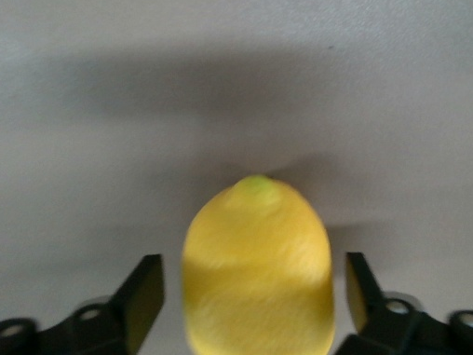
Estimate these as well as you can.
how far is the lemon located at column 258, row 292 off the gripper centerline, left or right?

right: 4 mm

